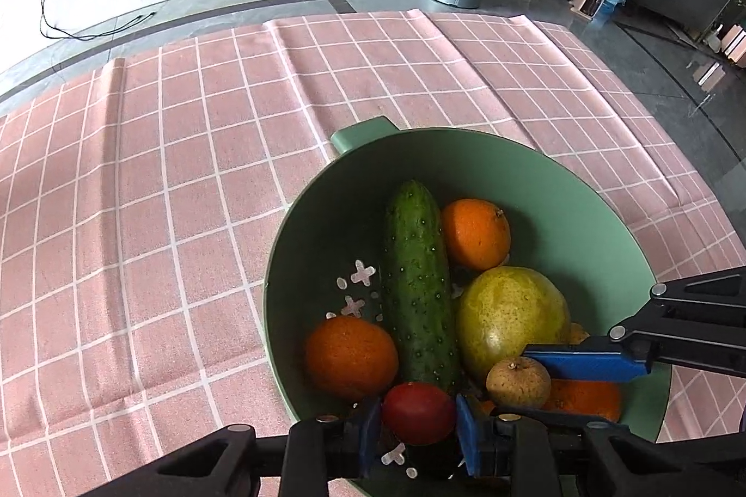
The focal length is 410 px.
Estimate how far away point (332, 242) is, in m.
0.196
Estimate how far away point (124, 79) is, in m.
0.255
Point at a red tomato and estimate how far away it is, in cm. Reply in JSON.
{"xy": [419, 413], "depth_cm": 14.2}
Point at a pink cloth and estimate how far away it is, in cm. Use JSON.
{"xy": [141, 190], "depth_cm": 22.2}
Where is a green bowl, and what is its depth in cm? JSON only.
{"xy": [567, 234], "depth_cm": 23.1}
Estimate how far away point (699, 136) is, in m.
1.367
